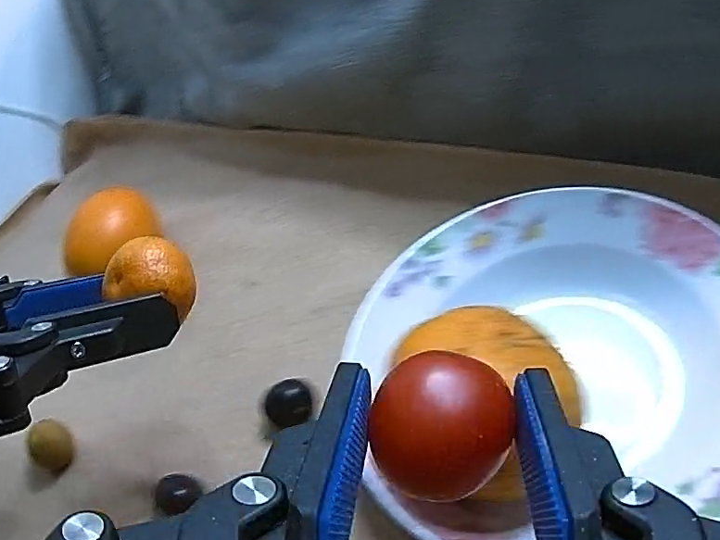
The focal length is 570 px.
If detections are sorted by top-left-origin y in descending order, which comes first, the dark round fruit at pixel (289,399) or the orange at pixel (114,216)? The dark round fruit
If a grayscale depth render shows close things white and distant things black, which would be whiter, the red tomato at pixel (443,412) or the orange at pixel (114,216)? The red tomato
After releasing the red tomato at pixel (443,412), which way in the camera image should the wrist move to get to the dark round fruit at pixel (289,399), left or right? Left
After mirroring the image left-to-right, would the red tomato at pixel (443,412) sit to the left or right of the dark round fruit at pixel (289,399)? Left
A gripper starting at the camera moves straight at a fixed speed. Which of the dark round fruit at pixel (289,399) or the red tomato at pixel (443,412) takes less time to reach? The red tomato
